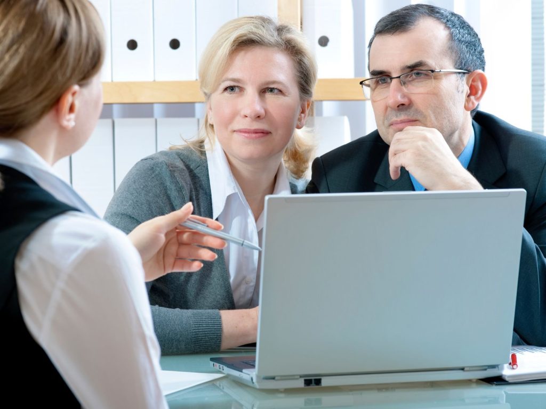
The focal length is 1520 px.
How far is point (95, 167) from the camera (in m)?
3.190
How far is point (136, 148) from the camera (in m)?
3.187
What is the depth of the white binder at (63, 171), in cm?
318.6
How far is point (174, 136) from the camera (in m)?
3.187
